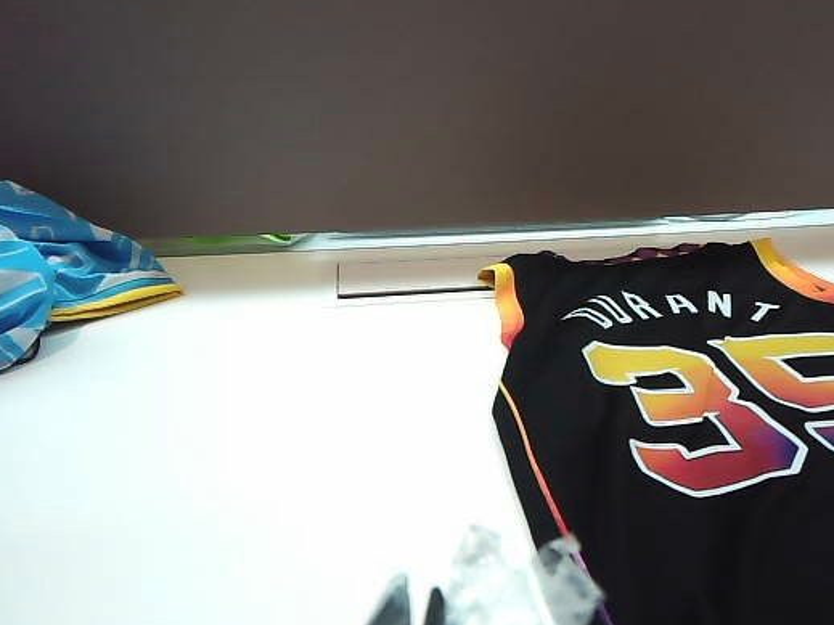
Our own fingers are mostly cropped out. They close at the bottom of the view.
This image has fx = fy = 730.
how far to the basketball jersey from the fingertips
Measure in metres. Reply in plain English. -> approx 0.354 m
